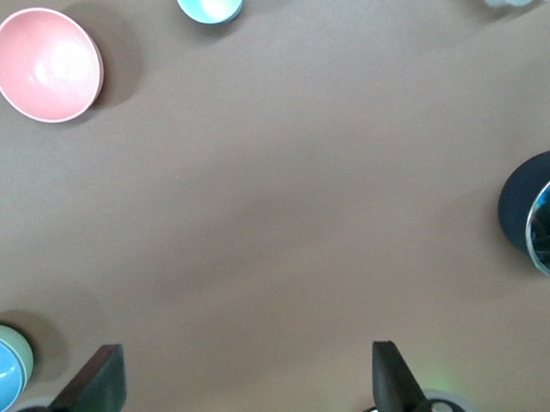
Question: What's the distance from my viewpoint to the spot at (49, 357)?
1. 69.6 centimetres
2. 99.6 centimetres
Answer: 1

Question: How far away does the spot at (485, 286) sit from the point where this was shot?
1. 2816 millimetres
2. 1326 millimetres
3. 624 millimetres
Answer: 3

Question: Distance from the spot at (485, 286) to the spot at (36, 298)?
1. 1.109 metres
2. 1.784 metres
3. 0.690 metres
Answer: 3

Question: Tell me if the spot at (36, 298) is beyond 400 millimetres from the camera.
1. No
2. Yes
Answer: 2

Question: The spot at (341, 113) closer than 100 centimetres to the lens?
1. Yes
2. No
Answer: 1

